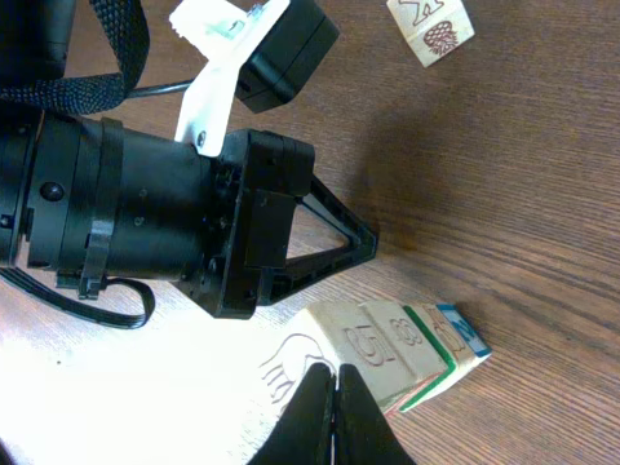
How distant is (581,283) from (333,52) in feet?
0.655

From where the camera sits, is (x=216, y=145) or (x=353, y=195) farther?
(x=353, y=195)

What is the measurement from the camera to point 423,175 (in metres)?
0.226

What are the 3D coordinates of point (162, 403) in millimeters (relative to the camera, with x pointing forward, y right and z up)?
(310, -107, -125)

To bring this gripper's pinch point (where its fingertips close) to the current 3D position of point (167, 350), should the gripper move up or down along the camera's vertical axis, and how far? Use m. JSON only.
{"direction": "down", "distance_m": 0.053}

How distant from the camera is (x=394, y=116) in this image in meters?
0.241

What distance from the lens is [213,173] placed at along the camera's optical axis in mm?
165

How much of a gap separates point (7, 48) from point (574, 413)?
0.242 metres

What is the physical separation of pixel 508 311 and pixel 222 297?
0.133 metres

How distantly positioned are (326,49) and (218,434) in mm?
241

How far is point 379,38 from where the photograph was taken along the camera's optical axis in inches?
10.08

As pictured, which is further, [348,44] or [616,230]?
[348,44]

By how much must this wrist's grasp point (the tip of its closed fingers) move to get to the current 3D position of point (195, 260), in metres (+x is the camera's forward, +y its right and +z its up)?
(0.068, -0.048, 0.024)

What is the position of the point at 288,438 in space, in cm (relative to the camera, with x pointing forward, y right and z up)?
(6.1, -0.3, -3.0)

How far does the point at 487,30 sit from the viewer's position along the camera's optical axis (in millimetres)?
218

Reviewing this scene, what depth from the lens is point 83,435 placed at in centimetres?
35.5

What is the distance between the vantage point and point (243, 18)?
0.179 m

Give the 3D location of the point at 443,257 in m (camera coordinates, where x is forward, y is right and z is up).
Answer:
(0.213, 0.069, -0.013)

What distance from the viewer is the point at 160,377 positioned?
314 millimetres

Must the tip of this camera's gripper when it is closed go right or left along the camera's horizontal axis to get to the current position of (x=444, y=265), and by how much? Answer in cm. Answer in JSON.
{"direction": "right", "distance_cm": 6.5}

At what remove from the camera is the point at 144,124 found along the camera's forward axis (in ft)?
1.242

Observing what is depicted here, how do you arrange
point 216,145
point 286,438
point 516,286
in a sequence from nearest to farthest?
point 286,438
point 216,145
point 516,286

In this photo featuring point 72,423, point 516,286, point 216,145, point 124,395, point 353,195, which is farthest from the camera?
point 72,423

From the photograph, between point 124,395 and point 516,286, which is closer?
point 516,286

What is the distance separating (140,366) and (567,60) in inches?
13.50

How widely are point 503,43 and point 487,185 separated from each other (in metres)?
0.077

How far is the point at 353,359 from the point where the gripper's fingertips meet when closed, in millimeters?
10
